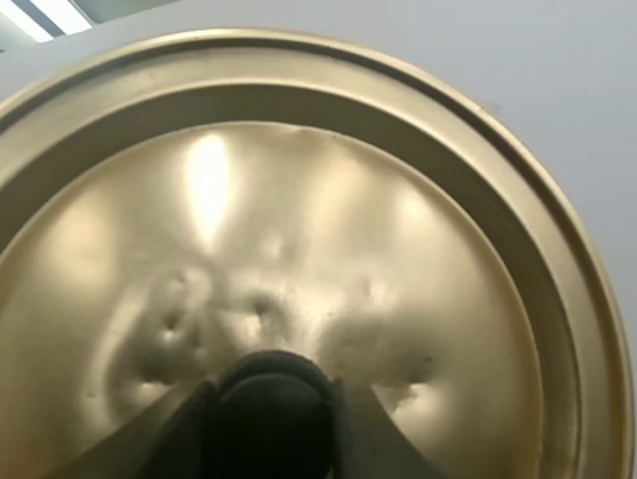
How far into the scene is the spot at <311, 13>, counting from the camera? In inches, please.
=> 16.3
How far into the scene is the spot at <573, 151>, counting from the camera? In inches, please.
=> 15.8
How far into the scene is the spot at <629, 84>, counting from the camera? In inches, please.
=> 15.8
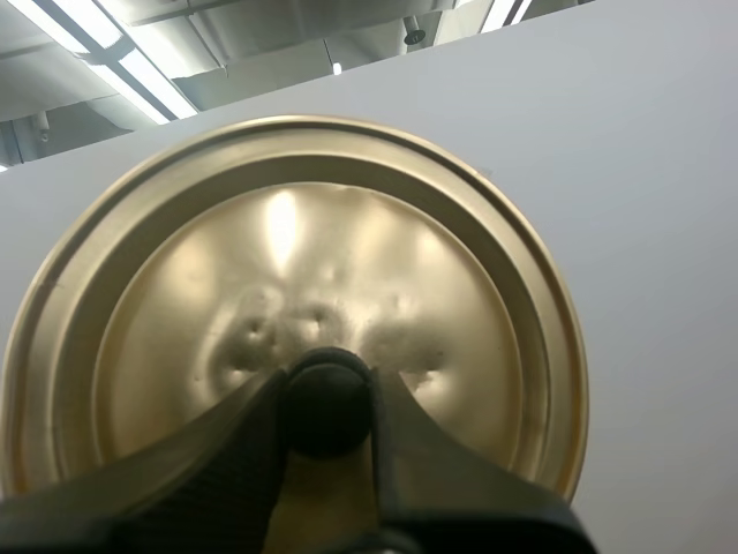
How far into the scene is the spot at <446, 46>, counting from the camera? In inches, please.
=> 16.3
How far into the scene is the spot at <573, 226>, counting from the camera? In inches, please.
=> 15.9
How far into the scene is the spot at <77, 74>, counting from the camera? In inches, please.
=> 107.4
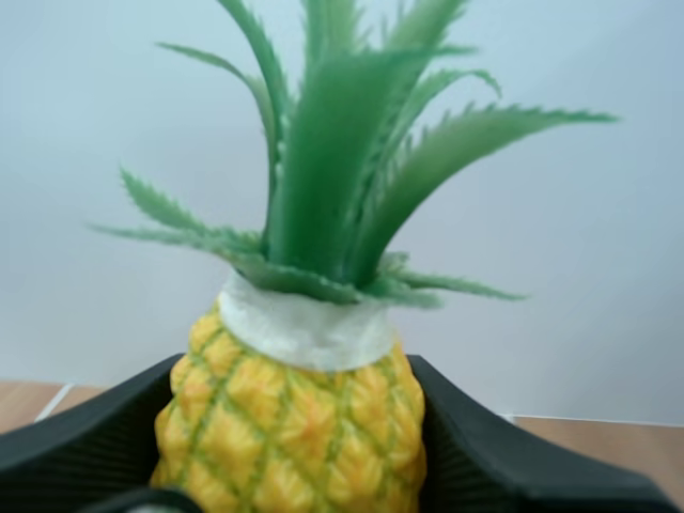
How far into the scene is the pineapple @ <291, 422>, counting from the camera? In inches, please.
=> 3.0
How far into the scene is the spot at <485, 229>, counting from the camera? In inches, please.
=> 15.2
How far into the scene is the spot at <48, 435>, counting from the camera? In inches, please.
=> 2.8
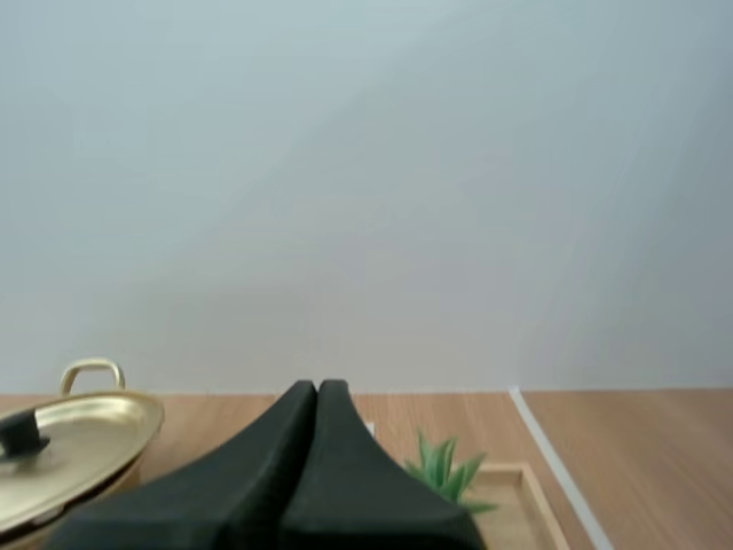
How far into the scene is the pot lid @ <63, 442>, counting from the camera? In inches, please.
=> 11.6
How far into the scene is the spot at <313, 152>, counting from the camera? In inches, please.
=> 16.4
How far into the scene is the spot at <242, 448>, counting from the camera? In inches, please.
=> 2.9
